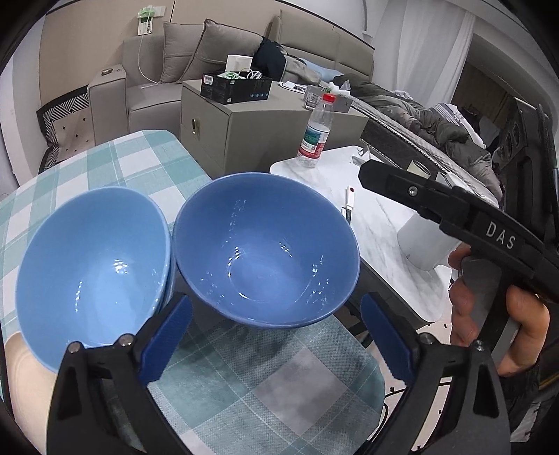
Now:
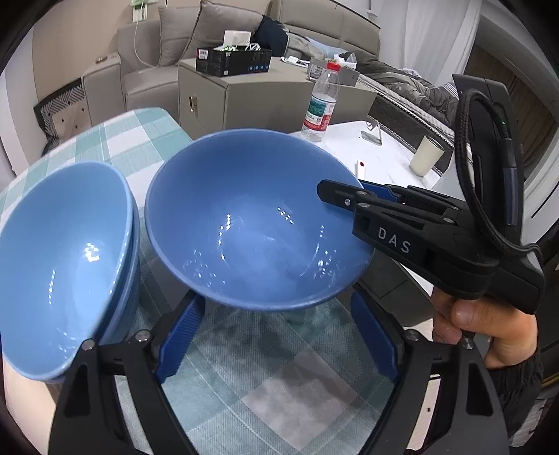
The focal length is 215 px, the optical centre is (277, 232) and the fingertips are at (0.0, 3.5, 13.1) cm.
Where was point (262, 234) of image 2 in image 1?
[264, 264]
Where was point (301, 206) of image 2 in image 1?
[299, 242]
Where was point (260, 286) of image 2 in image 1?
[262, 308]
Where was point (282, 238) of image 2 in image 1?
[281, 268]
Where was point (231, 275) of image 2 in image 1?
[237, 297]
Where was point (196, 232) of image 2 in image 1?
[210, 257]
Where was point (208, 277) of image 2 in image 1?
[218, 296]
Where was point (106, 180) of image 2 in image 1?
[139, 206]
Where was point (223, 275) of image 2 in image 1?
[231, 296]
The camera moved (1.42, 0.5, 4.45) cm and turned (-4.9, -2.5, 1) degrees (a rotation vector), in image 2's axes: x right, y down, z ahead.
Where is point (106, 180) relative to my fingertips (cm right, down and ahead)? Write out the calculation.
Same point in image 1: (139, 206)
Lens distortion: too large to triangulate
Depth ≈ 12.2 cm
Right of the camera ≈ -13.2 cm
Down from the camera ≈ -4.0 cm
From the fingertips = (right, down, depth) − fingertips = (-13.2, -4.0, 12.2) − (0.0, 3.5, 13.1) = (-13.2, -7.5, -0.9) cm
Between the fingers? no
